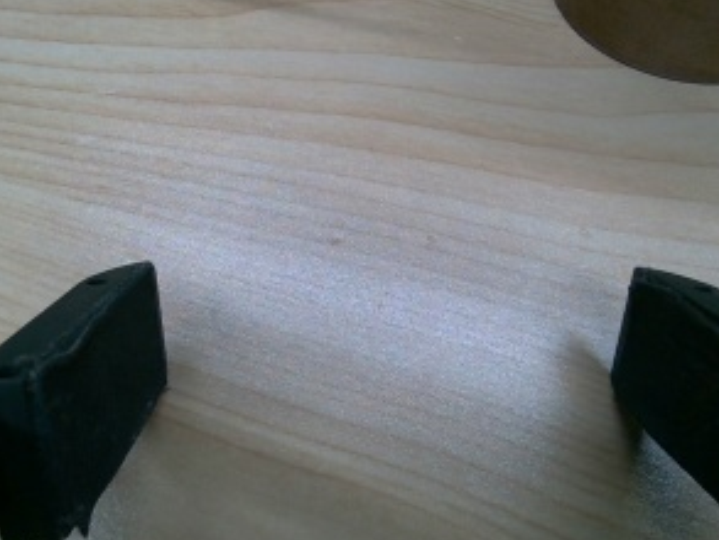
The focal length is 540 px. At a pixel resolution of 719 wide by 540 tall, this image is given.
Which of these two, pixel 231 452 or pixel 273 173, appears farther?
pixel 273 173

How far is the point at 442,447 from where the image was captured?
94mm

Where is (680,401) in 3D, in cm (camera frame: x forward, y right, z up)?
(7.5, 4.5, -1.8)

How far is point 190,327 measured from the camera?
103 mm

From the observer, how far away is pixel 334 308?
10.6 cm

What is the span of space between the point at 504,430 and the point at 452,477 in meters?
0.01

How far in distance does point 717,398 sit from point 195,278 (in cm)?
8.9

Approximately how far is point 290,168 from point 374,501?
0.235 ft

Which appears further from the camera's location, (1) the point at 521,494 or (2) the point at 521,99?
(2) the point at 521,99

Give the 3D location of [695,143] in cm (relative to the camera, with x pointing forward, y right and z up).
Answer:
(12.7, 7.9, 3.0)

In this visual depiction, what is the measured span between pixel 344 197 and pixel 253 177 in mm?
21

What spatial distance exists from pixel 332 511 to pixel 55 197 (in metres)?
0.09

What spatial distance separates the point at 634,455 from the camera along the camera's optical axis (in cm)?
9.4

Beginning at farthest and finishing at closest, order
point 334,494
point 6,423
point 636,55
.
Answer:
1. point 636,55
2. point 334,494
3. point 6,423

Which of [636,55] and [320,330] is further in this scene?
[636,55]

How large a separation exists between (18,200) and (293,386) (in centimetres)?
7.5

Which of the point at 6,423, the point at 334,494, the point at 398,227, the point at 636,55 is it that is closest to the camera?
the point at 6,423

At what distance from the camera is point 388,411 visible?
97mm

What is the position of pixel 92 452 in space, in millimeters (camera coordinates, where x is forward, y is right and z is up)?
(64, -33, -23)

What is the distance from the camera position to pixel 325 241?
112 mm

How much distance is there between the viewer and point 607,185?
0.395 feet

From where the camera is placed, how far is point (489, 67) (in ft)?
0.45

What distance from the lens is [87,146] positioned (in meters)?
0.12
